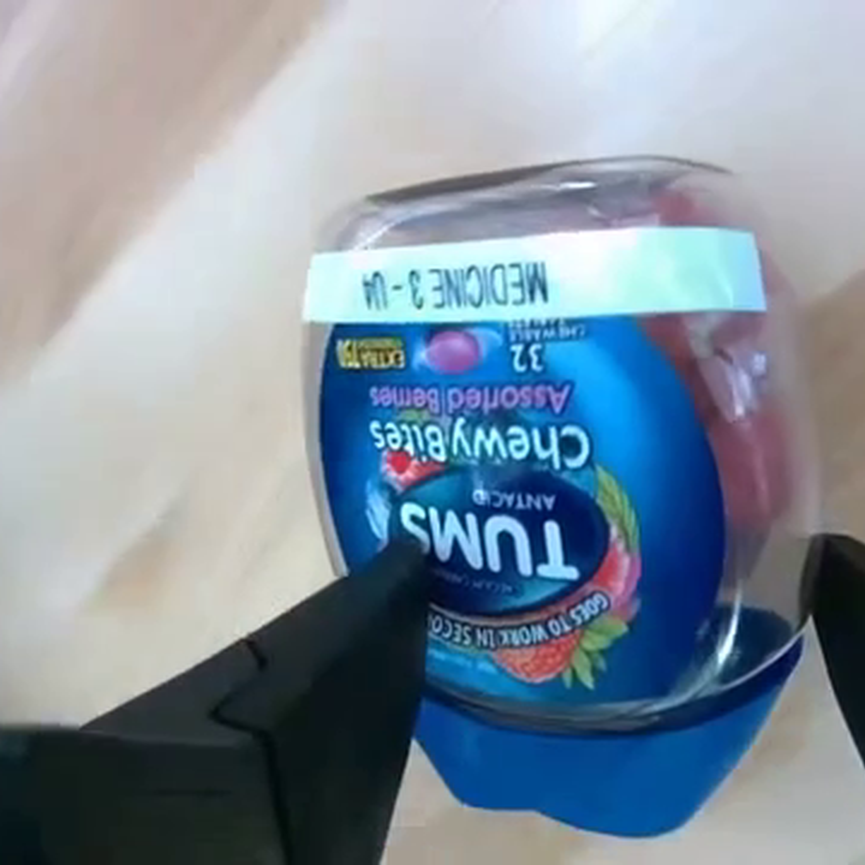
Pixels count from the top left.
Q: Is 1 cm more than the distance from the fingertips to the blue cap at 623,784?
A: no
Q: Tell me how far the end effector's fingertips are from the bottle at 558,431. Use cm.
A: 2.9
